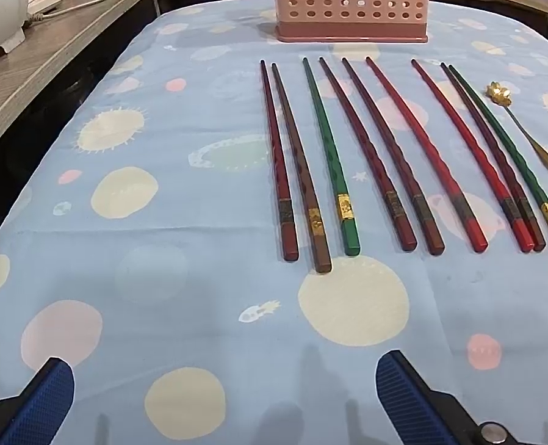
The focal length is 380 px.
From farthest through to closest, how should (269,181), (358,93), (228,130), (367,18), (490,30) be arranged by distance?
(490,30)
(367,18)
(358,93)
(228,130)
(269,181)

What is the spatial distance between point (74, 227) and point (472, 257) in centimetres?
24.3

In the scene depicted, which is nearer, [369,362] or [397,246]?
[369,362]

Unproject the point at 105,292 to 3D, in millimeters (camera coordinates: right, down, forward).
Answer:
(-90, 37, 185)

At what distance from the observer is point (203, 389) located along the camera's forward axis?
14.9cm

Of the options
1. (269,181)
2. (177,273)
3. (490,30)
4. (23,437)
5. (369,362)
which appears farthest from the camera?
(490,30)

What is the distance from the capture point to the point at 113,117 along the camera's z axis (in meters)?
0.308

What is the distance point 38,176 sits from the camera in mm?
262

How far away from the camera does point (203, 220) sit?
0.217 m

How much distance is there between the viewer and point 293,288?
184mm

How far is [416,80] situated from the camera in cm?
32.4

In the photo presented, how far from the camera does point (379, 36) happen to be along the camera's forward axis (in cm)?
39.2

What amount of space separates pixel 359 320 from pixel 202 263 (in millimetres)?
86

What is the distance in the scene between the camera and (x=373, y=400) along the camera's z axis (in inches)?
5.65

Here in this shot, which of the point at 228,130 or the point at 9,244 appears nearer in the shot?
the point at 9,244

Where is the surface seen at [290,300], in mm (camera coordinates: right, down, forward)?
(8, 38, 179)

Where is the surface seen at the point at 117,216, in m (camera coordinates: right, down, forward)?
(-0.099, -0.005, 0.224)

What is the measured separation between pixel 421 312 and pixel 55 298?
7.70 inches

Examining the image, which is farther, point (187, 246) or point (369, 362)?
point (187, 246)

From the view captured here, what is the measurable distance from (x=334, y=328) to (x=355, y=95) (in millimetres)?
212

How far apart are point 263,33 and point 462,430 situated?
45.1 cm

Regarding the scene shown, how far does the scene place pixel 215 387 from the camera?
150 millimetres

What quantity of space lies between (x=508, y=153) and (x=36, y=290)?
34.5 centimetres
